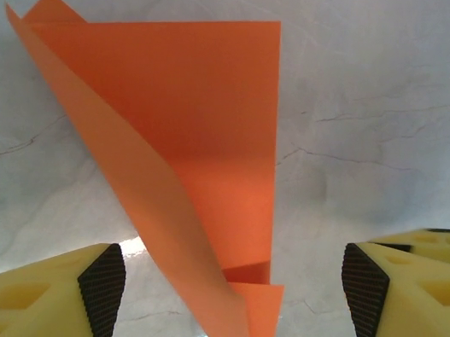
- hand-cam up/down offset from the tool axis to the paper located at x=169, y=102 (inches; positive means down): -1.1
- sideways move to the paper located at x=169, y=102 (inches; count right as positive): -0.9
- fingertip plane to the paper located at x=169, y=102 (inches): 1.8
